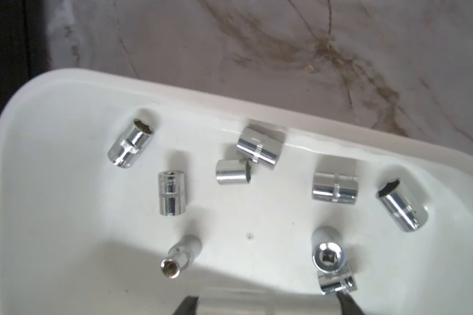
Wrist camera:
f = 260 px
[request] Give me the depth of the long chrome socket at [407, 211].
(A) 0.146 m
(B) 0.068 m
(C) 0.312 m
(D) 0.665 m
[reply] (A)
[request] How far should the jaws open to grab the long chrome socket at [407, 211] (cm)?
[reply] 1.6 cm.
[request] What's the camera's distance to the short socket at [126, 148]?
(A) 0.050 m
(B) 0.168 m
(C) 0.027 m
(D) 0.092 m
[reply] (B)
